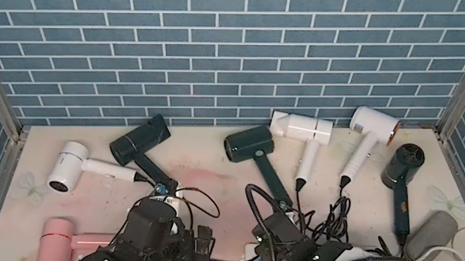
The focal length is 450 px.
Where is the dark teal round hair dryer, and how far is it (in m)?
(406, 158), 1.027 m
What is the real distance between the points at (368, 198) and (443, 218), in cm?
16.6
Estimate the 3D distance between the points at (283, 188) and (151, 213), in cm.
51.2
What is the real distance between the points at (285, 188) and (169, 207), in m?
0.47
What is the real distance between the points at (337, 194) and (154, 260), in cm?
57.1
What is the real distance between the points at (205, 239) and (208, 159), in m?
0.43
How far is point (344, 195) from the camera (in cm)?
108.5
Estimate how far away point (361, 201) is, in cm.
108.9
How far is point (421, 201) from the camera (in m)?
1.10
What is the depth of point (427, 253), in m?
0.94
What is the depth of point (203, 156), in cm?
116.5
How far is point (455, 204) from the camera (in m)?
1.09
